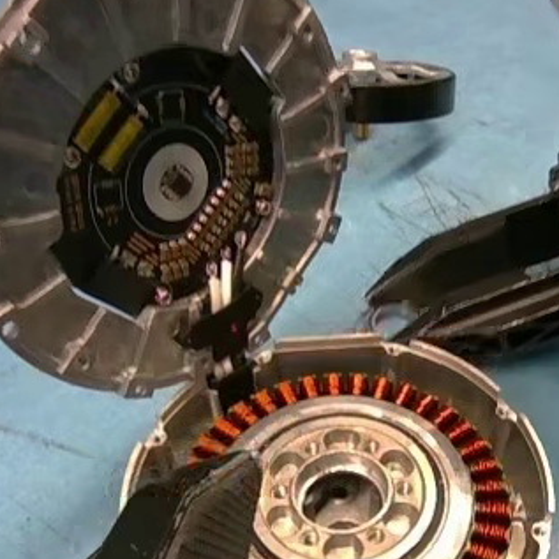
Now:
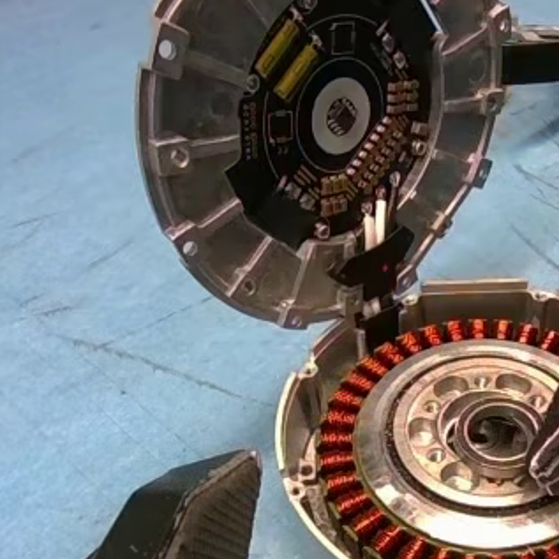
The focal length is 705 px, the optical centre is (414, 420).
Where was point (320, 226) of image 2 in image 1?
[160, 292]
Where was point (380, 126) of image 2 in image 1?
[219, 189]
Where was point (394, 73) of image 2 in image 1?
[230, 136]
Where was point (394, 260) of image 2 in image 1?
[243, 319]
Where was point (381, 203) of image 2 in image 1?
[227, 264]
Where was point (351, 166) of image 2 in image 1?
[192, 231]
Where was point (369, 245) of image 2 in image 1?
[215, 308]
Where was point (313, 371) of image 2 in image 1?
[161, 438]
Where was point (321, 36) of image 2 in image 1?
[147, 105]
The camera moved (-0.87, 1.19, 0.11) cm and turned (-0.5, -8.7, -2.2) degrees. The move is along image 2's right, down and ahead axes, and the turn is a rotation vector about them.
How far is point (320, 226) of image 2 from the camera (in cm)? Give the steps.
Same point in image 1: (160, 292)
Lens distortion: small
Without the rotation = (160, 292) rotated by (0.5, 8.7, 2.2) degrees = (280, 284)
Disparity in y = 284 - 226 = 58 px
Pixels from centre = 284 - 420 = -136 px
Depth = (focal length * move down - pixels from centre * move ahead) / disparity = (705 * 1.19 - (-136) * 0.11) / 58 = (838.95 - (-14.96)) / 58 = 853.91 / 58 = 14.7 cm
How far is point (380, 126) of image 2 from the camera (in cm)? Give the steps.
Same point in image 1: (219, 189)
Lens distortion: small
Without the rotation = (219, 189) rotated by (0.5, 8.7, 2.2) degrees = (339, 184)
Disparity in y = 184 - 126 = 58 px
Pixels from centre = 184 - 420 = -236 px
Depth = (focal length * move down - pixels from centre * move ahead) / disparity = (705 * 1.19 - (-236) * 0.11) / 58 = (838.95 - (-25.96)) / 58 = 864.91 / 58 = 14.9 cm
